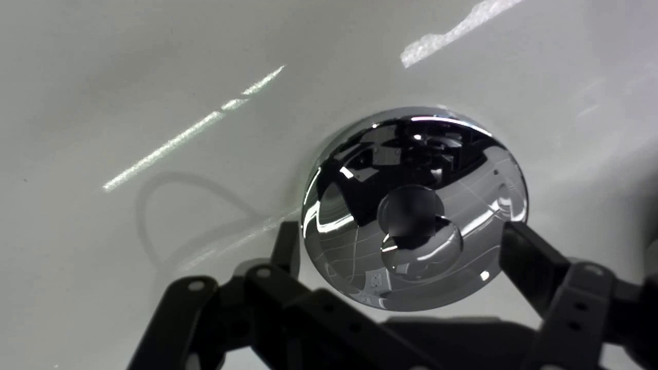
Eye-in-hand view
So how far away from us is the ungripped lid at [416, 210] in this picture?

Depth: 213 mm.

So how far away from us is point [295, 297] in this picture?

Depth: 98 mm.

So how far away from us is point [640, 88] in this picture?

Depth: 192 mm.

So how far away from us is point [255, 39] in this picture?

Depth: 187 mm.

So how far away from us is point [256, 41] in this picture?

Depth: 187 mm.

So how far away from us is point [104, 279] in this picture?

Depth: 255 mm.

